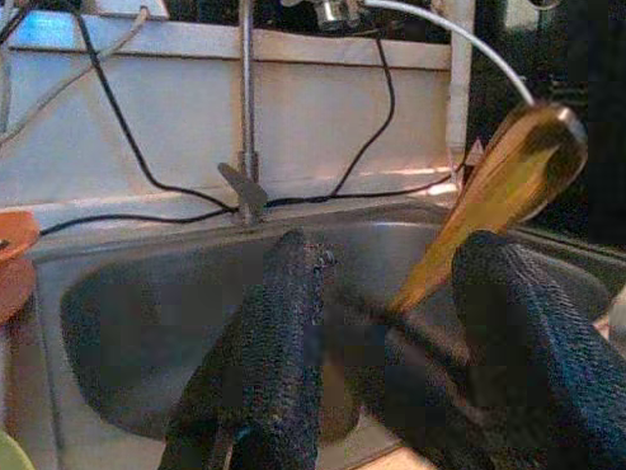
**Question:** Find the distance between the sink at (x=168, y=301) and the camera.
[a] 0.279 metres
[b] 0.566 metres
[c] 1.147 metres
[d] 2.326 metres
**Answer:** [b]

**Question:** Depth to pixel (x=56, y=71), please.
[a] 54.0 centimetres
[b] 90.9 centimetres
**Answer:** [a]

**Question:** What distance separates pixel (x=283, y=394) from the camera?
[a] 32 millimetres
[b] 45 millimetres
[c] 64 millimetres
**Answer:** [c]

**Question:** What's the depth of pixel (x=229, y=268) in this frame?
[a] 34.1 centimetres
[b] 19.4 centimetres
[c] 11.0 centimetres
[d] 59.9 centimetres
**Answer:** [d]

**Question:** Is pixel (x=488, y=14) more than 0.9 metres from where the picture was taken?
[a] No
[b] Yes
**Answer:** [a]

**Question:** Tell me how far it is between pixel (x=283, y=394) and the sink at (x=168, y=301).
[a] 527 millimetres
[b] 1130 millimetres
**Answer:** [a]

